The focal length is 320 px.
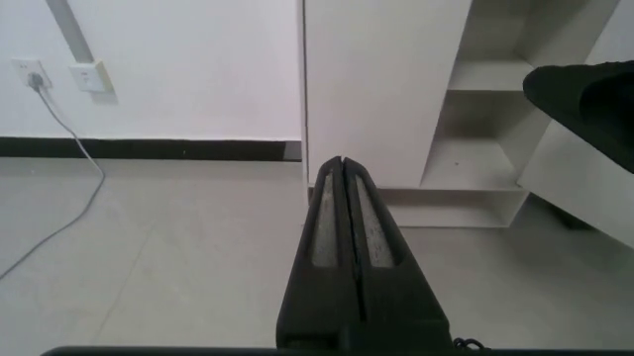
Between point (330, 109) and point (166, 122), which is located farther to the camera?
point (166, 122)

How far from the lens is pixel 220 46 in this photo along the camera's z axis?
84.8cm

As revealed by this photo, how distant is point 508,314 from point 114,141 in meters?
1.180

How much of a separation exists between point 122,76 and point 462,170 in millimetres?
944

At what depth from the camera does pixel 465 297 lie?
724 mm

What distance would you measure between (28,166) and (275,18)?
929mm

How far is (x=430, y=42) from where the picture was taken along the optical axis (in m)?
0.541

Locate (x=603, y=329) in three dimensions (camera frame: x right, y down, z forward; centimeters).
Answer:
(61.7, 30.7, 67.5)

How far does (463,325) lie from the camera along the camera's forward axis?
2.224ft

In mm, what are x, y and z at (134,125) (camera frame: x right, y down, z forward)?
(-546, -182, 998)

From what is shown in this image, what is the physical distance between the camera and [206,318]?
689 millimetres

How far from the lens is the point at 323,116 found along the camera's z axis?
0.639 meters

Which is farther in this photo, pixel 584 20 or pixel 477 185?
pixel 477 185

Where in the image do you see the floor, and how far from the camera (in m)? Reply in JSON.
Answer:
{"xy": [178, 258], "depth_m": 0.794}

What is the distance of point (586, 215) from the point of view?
26.27 inches

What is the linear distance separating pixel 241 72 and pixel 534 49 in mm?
716

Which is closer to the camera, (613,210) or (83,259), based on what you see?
(613,210)

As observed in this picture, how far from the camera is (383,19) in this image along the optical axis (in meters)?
0.521
